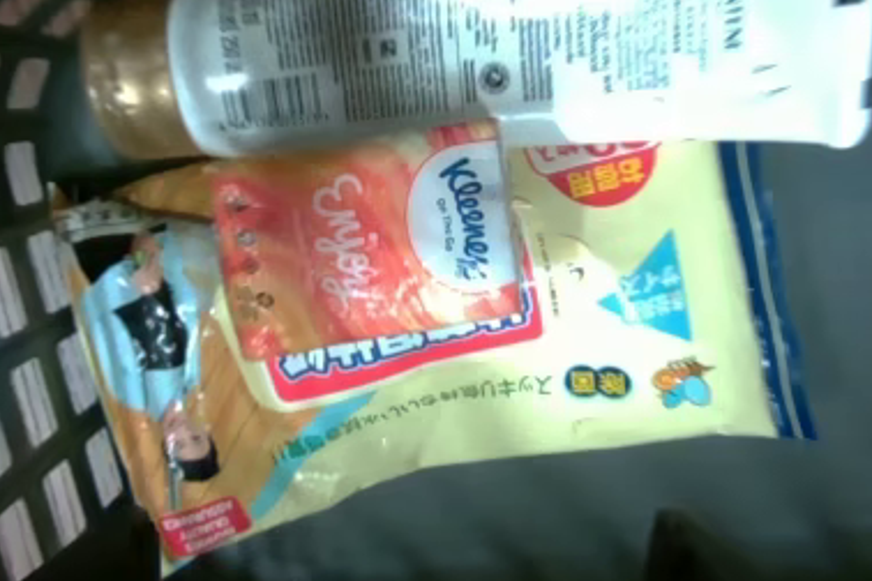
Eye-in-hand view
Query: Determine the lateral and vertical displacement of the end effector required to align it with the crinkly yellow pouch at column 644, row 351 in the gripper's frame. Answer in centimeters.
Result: 7.7 right, then 4.4 down
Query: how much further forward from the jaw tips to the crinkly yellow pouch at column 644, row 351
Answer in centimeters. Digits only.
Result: 12.2
